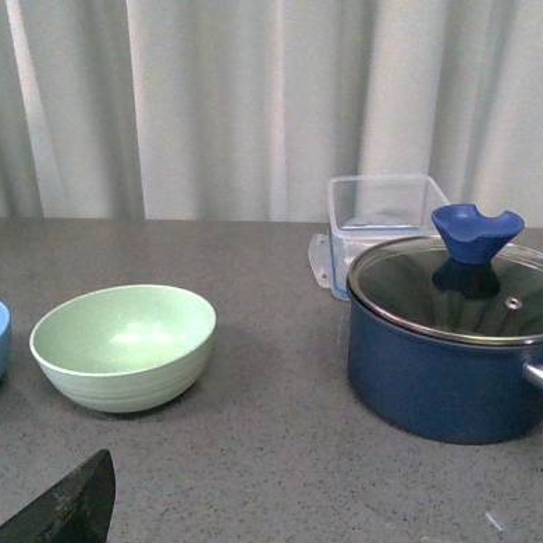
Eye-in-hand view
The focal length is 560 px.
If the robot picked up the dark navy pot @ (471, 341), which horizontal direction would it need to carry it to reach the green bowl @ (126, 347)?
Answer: left
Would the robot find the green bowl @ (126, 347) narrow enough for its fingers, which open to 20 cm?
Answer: yes
